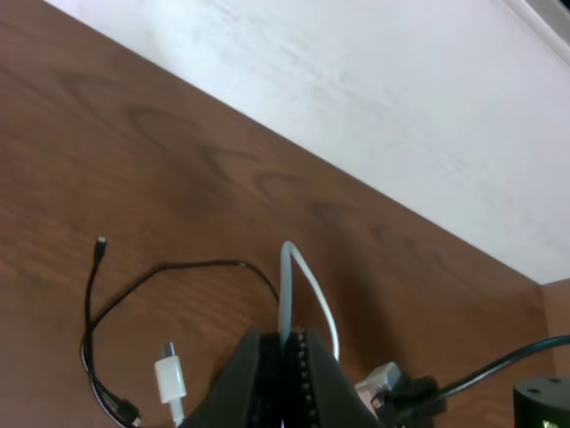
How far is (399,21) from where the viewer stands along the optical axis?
18.49 inches

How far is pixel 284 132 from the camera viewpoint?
654 mm

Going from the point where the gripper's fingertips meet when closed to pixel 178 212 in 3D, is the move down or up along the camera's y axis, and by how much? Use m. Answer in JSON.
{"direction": "up", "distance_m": 0.036}

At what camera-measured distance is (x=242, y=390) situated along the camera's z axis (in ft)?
0.214

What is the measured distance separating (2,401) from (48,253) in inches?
5.59

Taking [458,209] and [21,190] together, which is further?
[458,209]

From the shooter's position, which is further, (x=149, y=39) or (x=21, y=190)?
(x=149, y=39)

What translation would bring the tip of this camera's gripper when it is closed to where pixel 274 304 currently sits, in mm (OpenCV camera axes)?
(-13, 91, 437)

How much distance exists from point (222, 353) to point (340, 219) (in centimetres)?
30.5

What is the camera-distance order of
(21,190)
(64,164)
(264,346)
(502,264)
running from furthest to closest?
(502,264)
(64,164)
(21,190)
(264,346)

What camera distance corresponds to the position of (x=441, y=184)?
2.312 ft

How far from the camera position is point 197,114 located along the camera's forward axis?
22.91 inches

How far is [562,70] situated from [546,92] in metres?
0.032

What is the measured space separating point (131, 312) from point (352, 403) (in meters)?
0.421

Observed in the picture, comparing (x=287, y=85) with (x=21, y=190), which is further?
(x=287, y=85)

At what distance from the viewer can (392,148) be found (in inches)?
25.39

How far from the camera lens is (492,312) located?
0.805m

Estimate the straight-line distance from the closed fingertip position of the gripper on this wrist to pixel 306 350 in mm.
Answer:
16

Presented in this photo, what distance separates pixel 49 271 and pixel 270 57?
383 mm

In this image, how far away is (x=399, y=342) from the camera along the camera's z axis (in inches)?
24.85

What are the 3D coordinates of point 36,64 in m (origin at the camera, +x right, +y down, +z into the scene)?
(-0.311, -0.186, 0.477)

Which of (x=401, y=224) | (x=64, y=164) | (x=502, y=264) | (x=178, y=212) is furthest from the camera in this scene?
(x=502, y=264)

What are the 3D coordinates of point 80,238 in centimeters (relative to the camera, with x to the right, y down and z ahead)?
(-23.0, 2.7, 43.0)

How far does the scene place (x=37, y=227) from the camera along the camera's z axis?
0.411m

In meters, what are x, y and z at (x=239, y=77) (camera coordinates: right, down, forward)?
(-0.068, -0.202, 0.573)

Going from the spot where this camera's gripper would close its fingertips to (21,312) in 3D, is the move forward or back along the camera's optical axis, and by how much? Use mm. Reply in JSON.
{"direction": "forward", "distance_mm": 281}

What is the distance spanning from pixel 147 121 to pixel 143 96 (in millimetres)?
40
